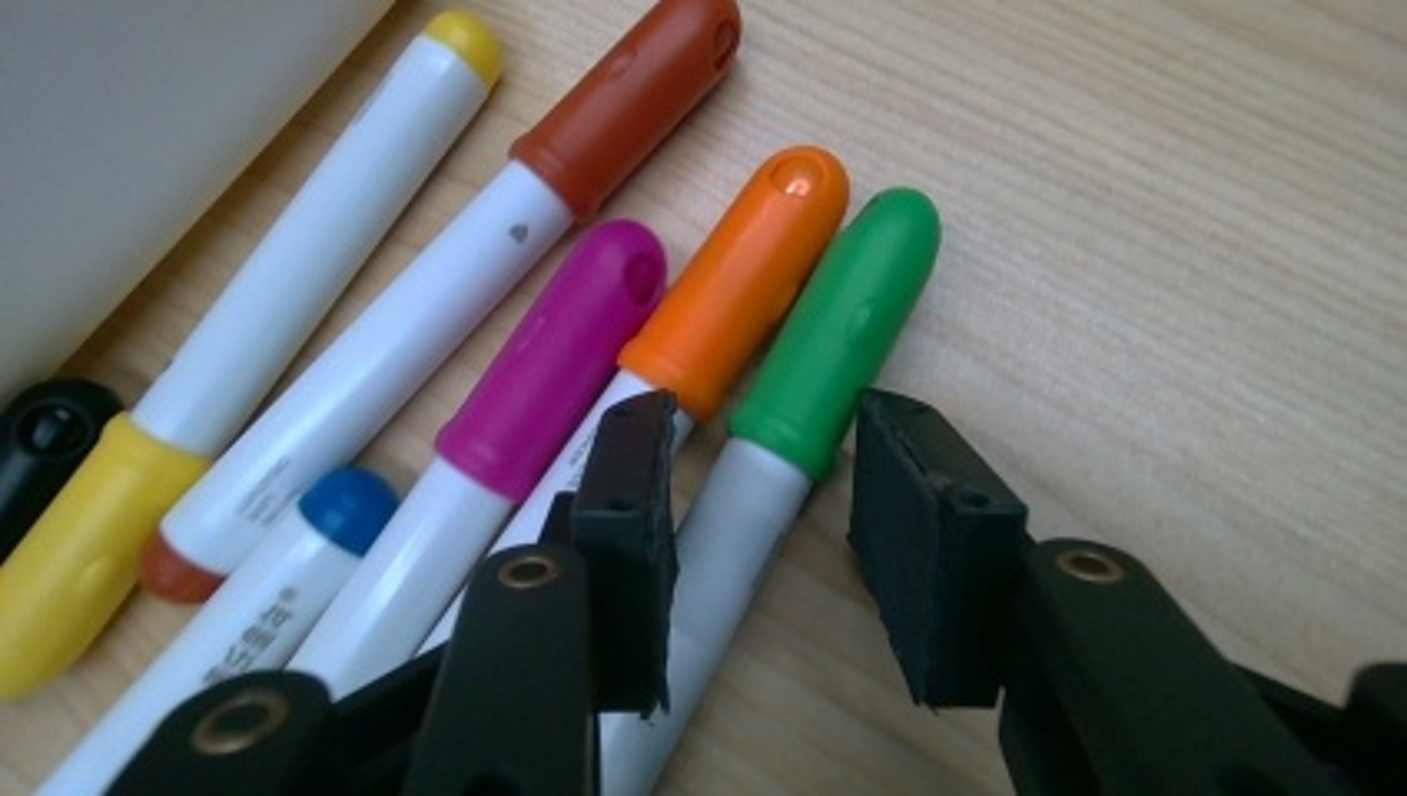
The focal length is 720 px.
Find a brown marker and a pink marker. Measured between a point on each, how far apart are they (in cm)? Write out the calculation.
Brown marker: at (622, 101), depth ≈ 11.7 cm
Pink marker: at (555, 356), depth ≈ 11.0 cm
Offset across the image ≈ 4.3 cm
Depth offset = 11.7 - 11.0 = 0.7 cm
Distance = √(offset across the image² + depth offset²) = √(4.3² + 0.7²) = 4.4 cm
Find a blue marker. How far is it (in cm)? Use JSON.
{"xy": [340, 505], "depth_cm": 10.8}
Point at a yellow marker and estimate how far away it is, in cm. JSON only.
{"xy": [300, 263], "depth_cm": 12.2}
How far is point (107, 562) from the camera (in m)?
0.113
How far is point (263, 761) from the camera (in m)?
0.051
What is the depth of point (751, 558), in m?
0.103
